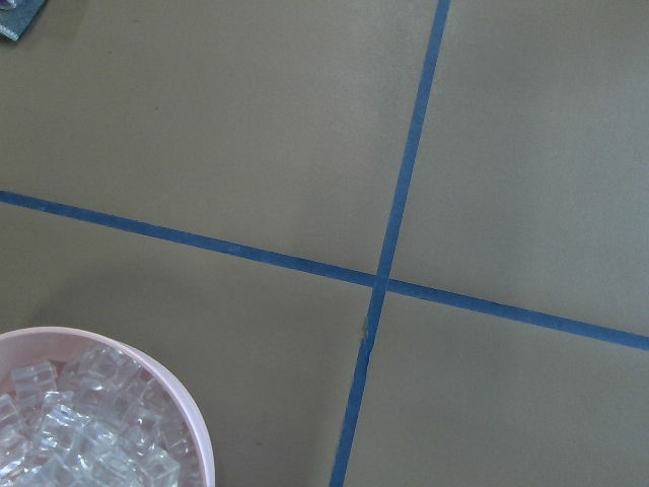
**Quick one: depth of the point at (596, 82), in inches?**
I'd estimate 15.1 in.

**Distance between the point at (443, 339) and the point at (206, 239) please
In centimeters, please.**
Around 20.4 cm.

